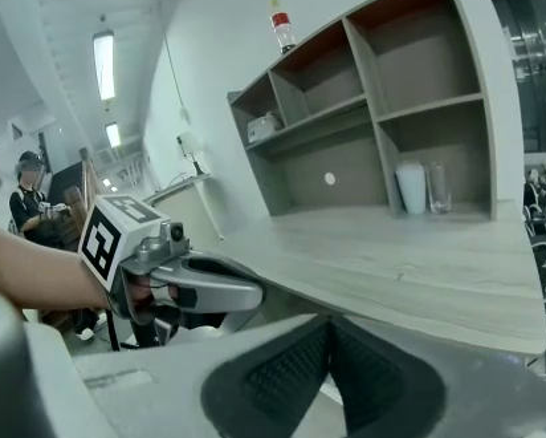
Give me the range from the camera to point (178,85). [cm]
156.5cm.

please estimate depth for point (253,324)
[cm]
102.8cm.

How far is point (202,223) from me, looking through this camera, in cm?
133.3cm.

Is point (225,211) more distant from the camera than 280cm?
Nope.

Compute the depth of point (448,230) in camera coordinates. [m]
0.327m.

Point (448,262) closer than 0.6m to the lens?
Yep.

